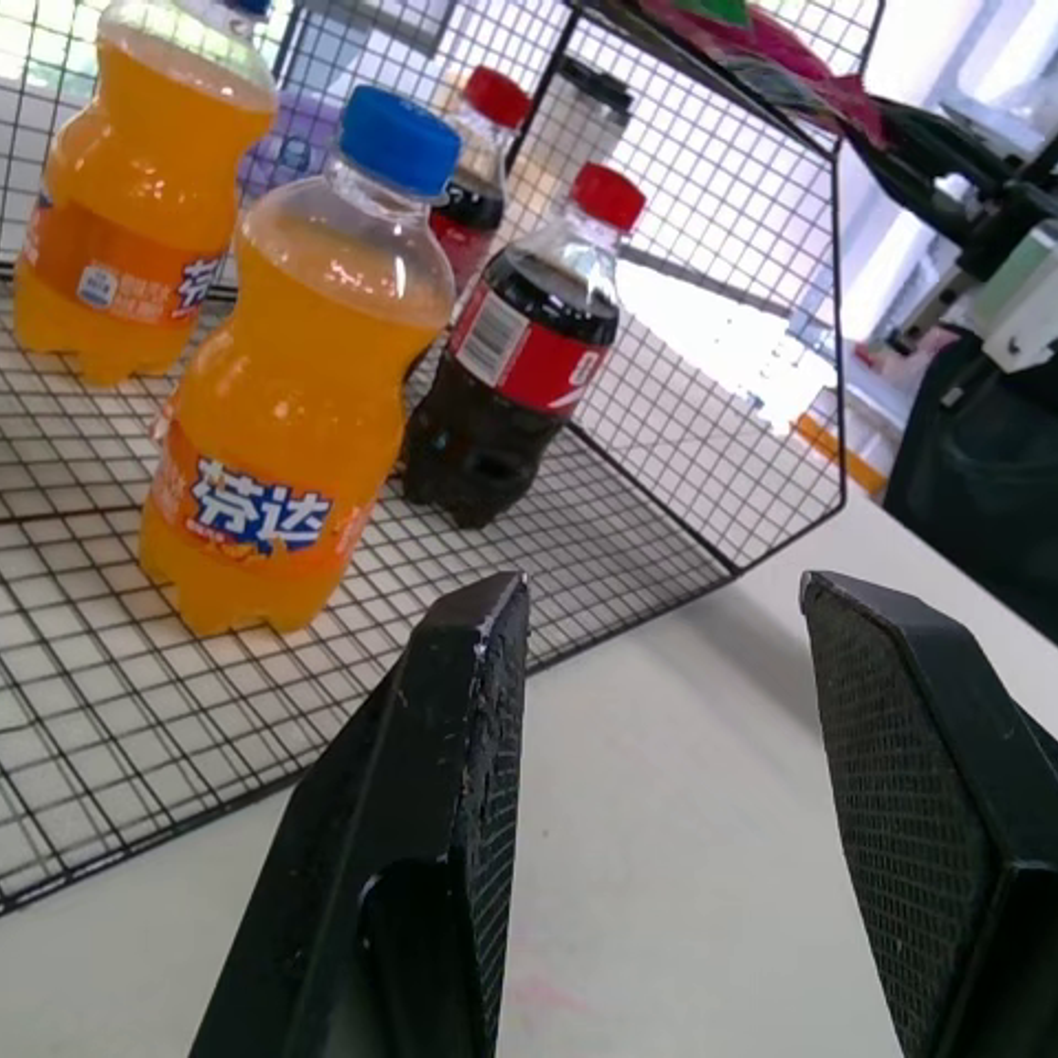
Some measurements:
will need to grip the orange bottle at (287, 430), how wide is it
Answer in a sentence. I'd estimate 5.3 cm.
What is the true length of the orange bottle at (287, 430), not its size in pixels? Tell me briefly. Around 15.8 cm, longest side.
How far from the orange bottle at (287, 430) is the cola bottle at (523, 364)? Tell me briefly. About 12.6 cm.
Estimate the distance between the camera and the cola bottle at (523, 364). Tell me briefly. Estimated at 33.2 cm.
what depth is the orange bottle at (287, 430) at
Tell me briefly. 22.4 cm from the camera.
